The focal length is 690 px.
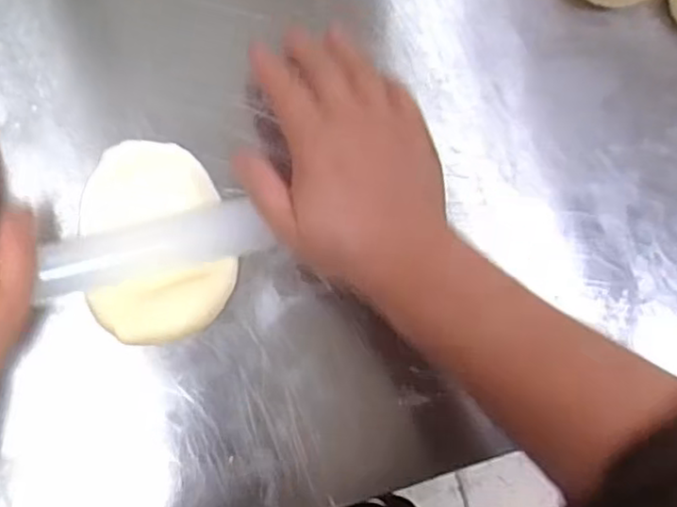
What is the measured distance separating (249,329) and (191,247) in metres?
0.059

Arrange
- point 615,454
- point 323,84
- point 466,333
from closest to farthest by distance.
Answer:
1. point 615,454
2. point 466,333
3. point 323,84

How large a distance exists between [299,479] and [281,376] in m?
0.060

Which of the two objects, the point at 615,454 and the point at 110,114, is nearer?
the point at 615,454

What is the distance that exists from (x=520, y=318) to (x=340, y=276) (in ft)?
0.288

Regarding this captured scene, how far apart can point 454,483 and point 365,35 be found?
3.514 ft

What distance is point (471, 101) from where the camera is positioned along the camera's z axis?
44.4cm

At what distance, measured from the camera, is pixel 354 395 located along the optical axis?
1.327 feet

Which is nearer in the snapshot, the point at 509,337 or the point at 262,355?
the point at 509,337

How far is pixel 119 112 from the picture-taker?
1.351 feet

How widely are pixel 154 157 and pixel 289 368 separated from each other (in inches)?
5.76

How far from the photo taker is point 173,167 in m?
0.398

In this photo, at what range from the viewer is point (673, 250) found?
0.472 meters

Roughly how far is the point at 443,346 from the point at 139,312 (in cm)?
16.4

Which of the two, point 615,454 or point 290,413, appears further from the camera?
point 290,413

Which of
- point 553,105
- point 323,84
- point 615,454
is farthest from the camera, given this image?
point 553,105

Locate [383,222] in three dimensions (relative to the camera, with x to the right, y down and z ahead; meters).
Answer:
(0.022, -0.015, 0.345)

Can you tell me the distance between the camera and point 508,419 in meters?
0.328

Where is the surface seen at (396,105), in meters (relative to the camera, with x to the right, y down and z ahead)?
(0.032, -0.082, 0.389)

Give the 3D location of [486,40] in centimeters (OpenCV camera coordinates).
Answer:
(9.3, -13.6, 45.5)

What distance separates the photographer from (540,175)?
456mm

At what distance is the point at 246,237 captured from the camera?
40.6 centimetres

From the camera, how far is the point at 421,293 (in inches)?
13.30
